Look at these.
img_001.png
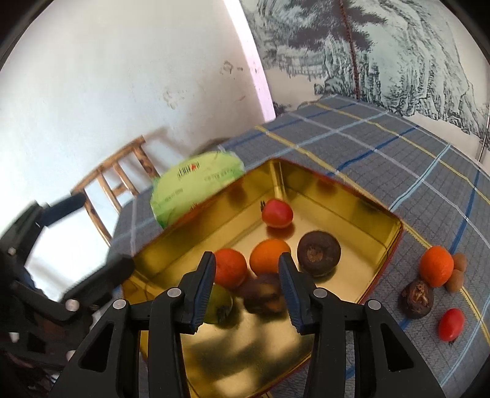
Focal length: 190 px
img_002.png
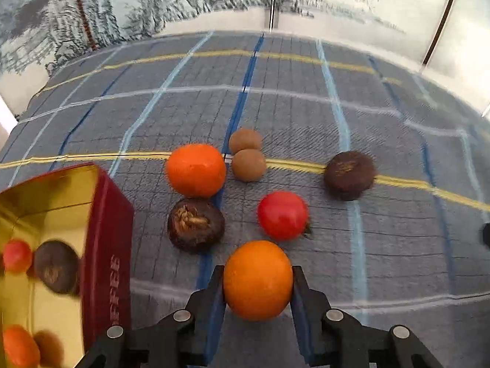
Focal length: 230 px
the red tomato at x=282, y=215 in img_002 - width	3.2 cm
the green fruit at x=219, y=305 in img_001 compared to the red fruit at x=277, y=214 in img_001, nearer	the green fruit
